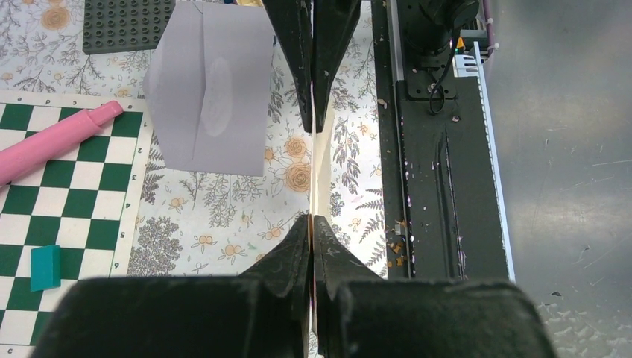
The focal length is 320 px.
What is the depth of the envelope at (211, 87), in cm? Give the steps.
True size: about 16.6 cm
Opposite edges: (143, 82), (269, 92)
Size in the image = sqrt((269 - 143)^2 + (92 - 82)^2) = 126 px
Distance = focal length * true size / size in the image = 320 * 16.6 / 126 = 42.2 cm
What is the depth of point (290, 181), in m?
0.422
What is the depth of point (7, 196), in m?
0.402
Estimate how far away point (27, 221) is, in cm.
39.6
